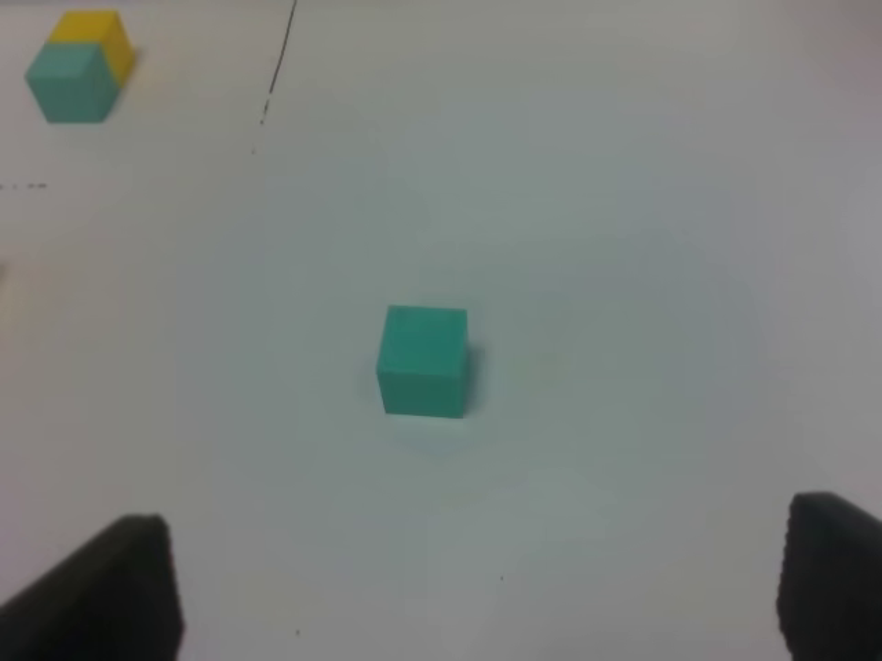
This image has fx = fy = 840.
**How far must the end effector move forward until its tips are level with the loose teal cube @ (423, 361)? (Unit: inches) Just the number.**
8.1

